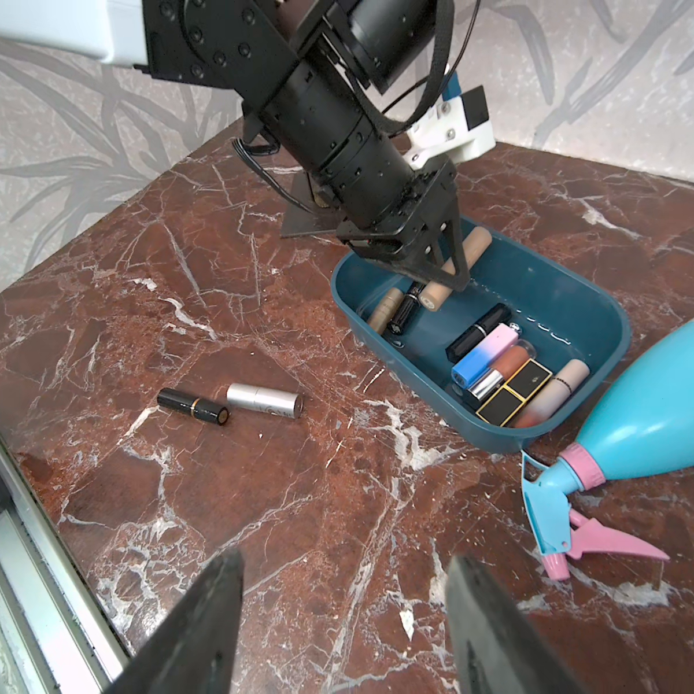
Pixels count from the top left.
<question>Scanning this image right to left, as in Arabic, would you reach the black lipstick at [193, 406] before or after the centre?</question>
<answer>after</answer>
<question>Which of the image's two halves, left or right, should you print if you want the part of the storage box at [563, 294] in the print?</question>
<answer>right</answer>
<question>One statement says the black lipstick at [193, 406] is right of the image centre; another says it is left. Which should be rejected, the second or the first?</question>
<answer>the first</answer>
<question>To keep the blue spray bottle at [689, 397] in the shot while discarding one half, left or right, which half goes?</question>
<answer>left</answer>
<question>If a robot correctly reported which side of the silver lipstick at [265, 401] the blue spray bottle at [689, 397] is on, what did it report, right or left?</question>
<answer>right</answer>
